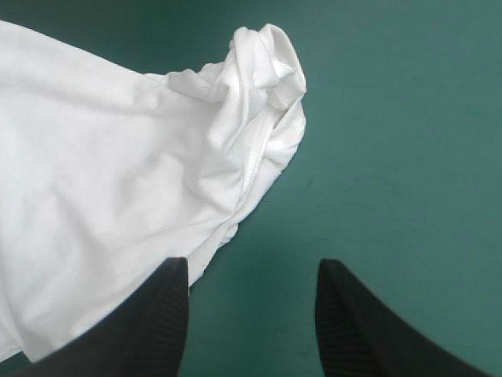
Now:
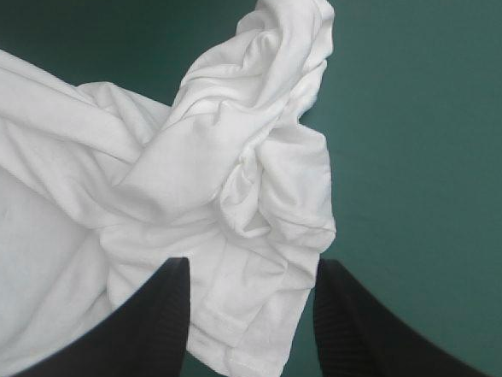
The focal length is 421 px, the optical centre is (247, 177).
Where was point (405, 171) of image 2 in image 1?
[424, 138]
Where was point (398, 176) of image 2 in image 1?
[417, 142]
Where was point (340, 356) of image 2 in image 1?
on the gripper
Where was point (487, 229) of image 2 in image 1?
[499, 191]
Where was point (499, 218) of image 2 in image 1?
out of view
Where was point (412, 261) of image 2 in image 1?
[431, 219]
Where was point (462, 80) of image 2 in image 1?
[473, 59]
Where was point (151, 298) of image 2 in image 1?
on the gripper
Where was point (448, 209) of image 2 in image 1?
[463, 173]
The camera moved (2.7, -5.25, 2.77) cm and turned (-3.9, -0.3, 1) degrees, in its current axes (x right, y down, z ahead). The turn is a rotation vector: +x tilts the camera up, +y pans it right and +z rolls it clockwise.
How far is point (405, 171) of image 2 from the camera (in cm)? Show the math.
Match in image 1: (424, 138)
Lens distortion: small
Without the rotation = (424, 138) rotated by (3.9, 0.3, -1) degrees = (427, 106)
Shift in y = 106 - 171 = -65 px
Pixels from centre = 106 - 177 = -71 px
Depth = (focal length * move down - pixels from centre * move ahead) / shift = (421 * (-5.25) - (-71) * 2.77) / (-65) = (-2210.25 - (-196.67)) / (-65) = -2013.58 / (-65) = 31.0 cm
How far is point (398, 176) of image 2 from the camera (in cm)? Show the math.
Match in image 1: (417, 142)
Lens distortion: small
Without the rotation = (417, 142) rotated by (3.9, 0.3, -1) degrees = (420, 110)
Shift in y = 110 - 176 = -66 px
Pixels from centre = 110 - 177 = -67 px
Depth = (focal length * move down - pixels from centre * move ahead) / shift = (421 * (-5.25) - (-67) * 2.77) / (-66) = (-2210.25 - (-185.59)) / (-66) = -2024.66 / (-66) = 30.7 cm
